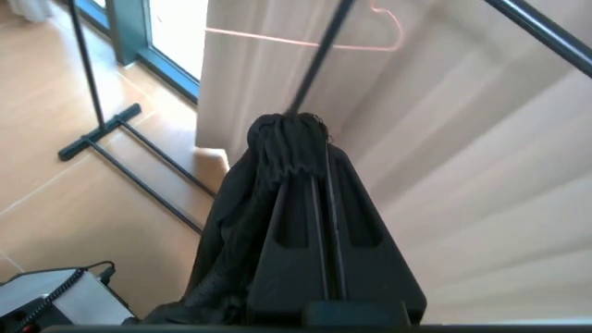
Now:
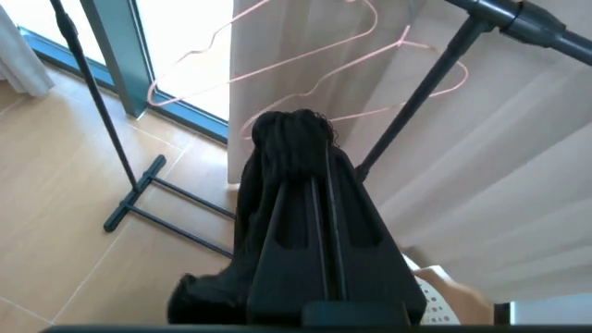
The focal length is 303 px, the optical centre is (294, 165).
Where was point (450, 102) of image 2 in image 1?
[395, 76]
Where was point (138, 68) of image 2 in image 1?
[135, 19]
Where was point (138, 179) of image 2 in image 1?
[107, 120]
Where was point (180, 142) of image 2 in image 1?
[160, 98]
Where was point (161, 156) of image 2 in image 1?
[136, 105]
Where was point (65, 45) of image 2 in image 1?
out of view
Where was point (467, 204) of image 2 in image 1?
[407, 198]
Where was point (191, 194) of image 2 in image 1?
[155, 146]
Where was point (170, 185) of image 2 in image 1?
[138, 134]
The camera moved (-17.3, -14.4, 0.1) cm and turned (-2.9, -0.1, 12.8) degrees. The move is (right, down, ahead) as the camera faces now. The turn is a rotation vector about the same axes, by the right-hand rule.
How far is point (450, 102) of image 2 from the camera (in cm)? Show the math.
Match in image 1: (395, 76)
Lens distortion: small
Without the rotation = (395, 76) rotated by (2.9, 0.1, -12.8) degrees = (373, 38)
Parallax in x = 373 - 450 = -77 px
Pixels from centre = 373 - 294 = 79 px
Depth = (focal length × move right - pixels from centre × move ahead) / parallax = (303 × (-17.3) - 79 × 0.1) / (-77) = (-5241.9 - 7.9) / (-77) = -5249.8 / (-77) = 68.2 cm
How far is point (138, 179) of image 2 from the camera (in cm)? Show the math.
Match in image 1: (107, 120)
Lens distortion: small
Without the rotation = (107, 120) rotated by (2.9, 0.1, -12.8) degrees = (100, 147)
Parallax in x = 100 - 138 = -38 px
Pixels from centre = 100 - 294 = -194 px
Depth = (focal length × move right - pixels from centre × move ahead) / parallax = (303 × (-17.3) - (-194) × 0.1) / (-38) = (-5241.9 - (-19.4)) / (-38) = -5222.5 / (-38) = 137.4 cm
